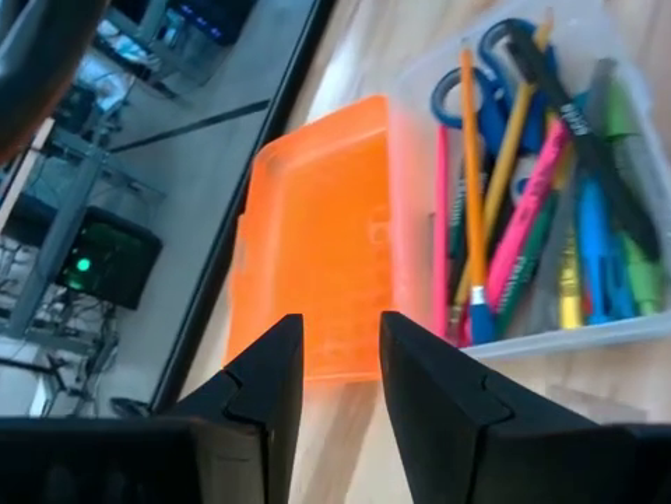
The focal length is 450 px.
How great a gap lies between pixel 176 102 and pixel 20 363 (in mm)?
2246

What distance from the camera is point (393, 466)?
257 millimetres

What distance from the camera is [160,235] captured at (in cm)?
281.1

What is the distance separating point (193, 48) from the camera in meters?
3.42

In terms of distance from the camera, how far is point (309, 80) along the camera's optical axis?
1.630 ft

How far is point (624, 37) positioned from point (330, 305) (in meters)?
0.24

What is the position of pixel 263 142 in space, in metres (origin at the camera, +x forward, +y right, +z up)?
(0.479, -0.077, 0.117)

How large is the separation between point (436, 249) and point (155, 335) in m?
2.35

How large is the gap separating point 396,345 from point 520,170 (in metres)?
0.20

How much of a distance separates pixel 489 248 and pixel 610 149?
0.07m

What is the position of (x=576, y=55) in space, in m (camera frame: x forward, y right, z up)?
(0.282, 0.144, 0.118)

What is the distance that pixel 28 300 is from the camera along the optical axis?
2.49m

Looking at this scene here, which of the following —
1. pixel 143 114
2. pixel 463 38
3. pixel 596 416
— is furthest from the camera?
pixel 143 114

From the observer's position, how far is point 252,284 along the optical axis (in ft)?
1.20

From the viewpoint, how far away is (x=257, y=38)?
2978 mm

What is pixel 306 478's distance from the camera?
293 mm

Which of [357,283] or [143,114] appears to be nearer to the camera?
[357,283]

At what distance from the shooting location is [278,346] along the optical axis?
0.08 metres

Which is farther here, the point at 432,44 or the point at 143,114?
the point at 143,114

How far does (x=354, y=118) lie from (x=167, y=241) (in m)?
2.57

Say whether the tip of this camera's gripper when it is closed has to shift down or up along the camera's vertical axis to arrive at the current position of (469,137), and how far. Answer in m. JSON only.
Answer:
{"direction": "up", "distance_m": 0.088}

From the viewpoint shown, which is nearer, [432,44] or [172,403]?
[432,44]

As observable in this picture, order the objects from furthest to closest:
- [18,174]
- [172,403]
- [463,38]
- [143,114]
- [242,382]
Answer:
[143,114] → [18,174] → [172,403] → [463,38] → [242,382]

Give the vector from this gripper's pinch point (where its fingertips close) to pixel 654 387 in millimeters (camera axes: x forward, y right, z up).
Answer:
(85, 130, -36)

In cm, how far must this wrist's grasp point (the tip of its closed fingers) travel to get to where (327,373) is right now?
20.8

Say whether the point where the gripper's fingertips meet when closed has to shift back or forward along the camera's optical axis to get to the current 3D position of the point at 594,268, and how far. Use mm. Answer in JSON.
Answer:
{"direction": "forward", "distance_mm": 104}

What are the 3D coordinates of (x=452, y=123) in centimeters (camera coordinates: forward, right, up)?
(29.9, 7.5, 8.3)
